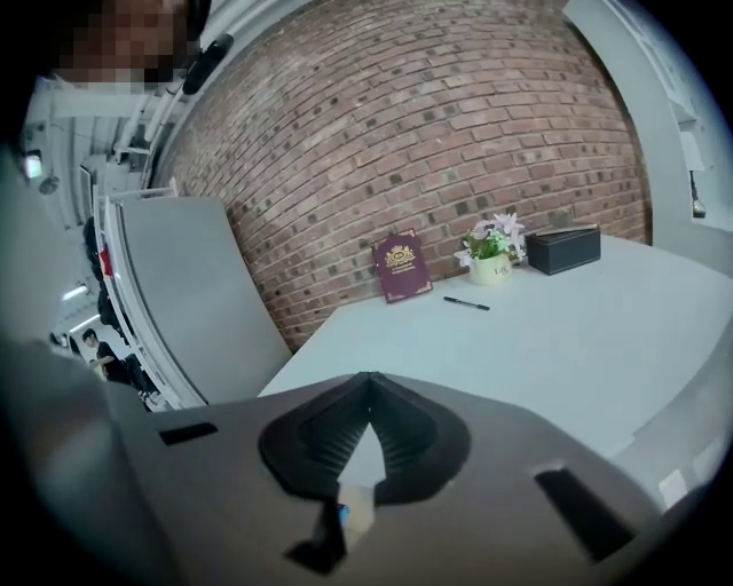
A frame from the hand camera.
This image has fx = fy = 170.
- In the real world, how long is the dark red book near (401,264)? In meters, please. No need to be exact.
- 0.22 m end to end.
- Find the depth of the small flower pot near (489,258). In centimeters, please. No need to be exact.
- Roughly 42 cm.
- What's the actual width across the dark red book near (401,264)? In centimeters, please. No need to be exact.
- About 15 cm.
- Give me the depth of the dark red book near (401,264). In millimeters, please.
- It's roughly 560 mm from the lens.
